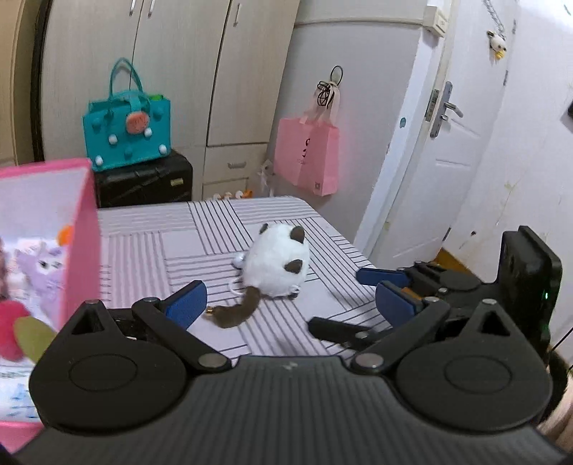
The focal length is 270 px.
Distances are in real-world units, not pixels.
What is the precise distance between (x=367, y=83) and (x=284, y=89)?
48.9 cm

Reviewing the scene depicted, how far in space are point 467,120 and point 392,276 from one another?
108.3 cm

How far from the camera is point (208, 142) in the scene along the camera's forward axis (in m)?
1.081

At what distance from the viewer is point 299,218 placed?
0.452 m

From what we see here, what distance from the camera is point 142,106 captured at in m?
0.667

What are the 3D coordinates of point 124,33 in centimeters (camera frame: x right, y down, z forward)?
(-54.8, -62.9, 59.8)

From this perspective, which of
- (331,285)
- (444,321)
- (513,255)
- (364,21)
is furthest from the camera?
(364,21)

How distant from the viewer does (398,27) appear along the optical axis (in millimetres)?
643

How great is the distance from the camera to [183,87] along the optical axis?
869mm

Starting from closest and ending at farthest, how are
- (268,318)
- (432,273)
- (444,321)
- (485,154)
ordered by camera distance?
(444,321) → (432,273) → (268,318) → (485,154)

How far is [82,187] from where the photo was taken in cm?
19.2

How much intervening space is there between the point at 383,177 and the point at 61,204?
0.866 m

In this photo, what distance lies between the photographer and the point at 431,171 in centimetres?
95.3

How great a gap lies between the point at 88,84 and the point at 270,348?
950 mm

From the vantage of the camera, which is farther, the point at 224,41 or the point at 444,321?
the point at 224,41

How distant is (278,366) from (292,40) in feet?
4.445

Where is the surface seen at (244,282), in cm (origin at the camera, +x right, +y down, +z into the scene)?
(-4.6, 6.3, 26.9)

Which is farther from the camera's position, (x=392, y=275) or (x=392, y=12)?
(x=392, y=12)

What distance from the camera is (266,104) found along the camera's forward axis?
1.160m

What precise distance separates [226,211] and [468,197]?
1.558 meters

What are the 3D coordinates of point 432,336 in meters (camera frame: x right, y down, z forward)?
(0.046, 0.037, 0.070)

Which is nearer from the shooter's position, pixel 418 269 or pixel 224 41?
pixel 418 269

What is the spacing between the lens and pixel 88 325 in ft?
0.224
